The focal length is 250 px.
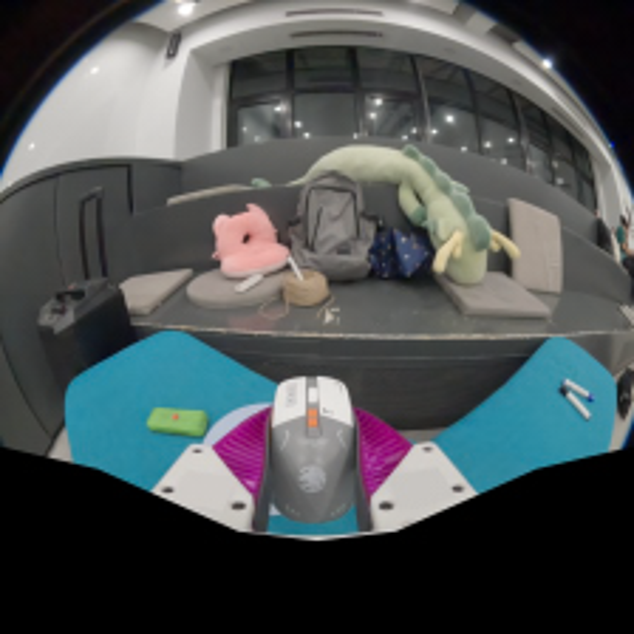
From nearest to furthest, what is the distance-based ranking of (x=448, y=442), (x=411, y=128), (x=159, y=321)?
1. (x=448, y=442)
2. (x=159, y=321)
3. (x=411, y=128)

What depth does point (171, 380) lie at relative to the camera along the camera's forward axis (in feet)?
1.465

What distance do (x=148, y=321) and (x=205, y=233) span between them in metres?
0.594

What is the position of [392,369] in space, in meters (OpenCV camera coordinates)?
(0.201, 0.144, 0.638)

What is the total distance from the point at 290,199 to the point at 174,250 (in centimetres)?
68.9

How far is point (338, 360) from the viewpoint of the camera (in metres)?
0.638

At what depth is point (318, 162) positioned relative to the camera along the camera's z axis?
1.165m

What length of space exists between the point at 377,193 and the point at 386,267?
0.336m

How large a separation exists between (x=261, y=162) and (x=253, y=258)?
96.8 centimetres

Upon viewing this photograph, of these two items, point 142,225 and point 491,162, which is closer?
point 142,225

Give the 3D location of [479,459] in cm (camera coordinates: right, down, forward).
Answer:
(24.2, 21.5, 25.8)

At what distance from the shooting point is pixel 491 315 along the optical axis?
663 millimetres

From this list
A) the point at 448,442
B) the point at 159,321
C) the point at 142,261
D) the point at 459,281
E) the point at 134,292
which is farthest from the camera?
the point at 142,261

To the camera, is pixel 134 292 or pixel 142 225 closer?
pixel 134 292

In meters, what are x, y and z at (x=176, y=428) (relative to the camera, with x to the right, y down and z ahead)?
(-0.222, 0.179, 0.316)

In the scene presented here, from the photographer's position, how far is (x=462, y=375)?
24.48 inches

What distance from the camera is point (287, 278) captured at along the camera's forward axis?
32.10 inches

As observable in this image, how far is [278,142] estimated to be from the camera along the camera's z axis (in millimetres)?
1360

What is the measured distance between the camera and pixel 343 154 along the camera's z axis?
1038 millimetres

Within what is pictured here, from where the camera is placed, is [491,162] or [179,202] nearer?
[179,202]

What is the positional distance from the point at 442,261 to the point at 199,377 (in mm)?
739

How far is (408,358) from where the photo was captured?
617mm

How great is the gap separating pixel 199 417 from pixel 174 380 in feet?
0.519
